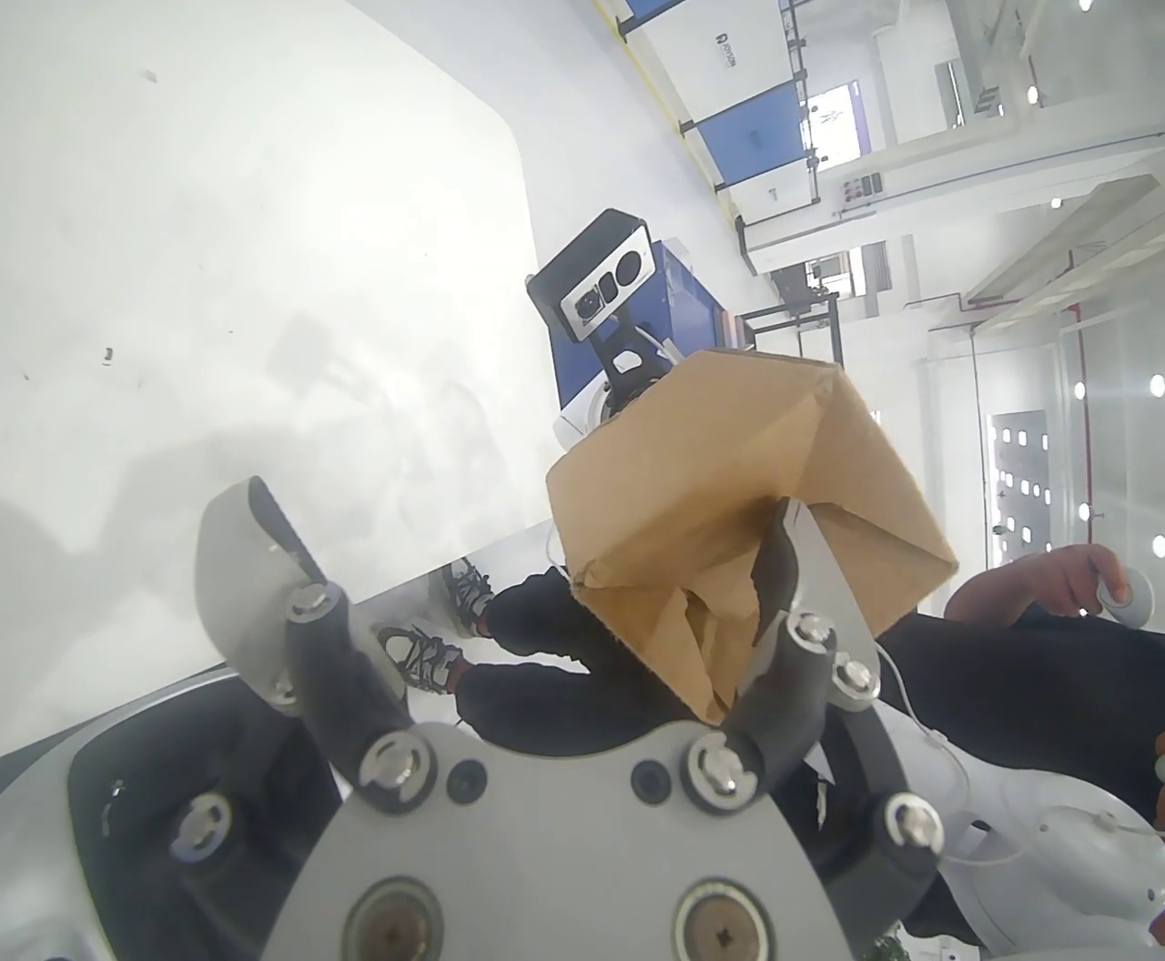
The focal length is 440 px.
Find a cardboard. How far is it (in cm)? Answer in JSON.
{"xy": [661, 505], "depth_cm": 12.7}
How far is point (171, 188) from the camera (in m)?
0.281
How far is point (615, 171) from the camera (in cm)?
270.2
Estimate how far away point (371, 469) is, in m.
0.404
